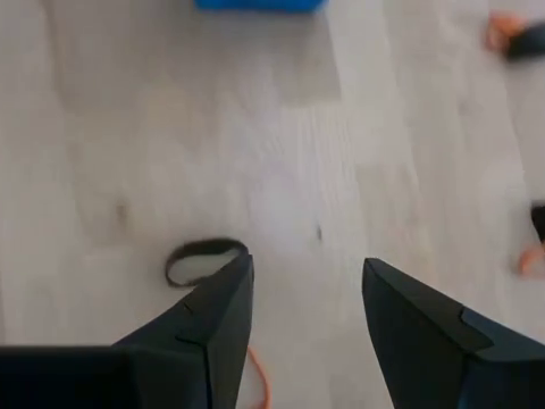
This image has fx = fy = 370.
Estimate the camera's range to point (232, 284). 83 mm
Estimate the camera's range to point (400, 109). 276 mm
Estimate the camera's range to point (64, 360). 35 mm
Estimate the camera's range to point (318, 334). 246 mm
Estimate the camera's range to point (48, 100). 235 mm
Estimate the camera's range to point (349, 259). 256 mm
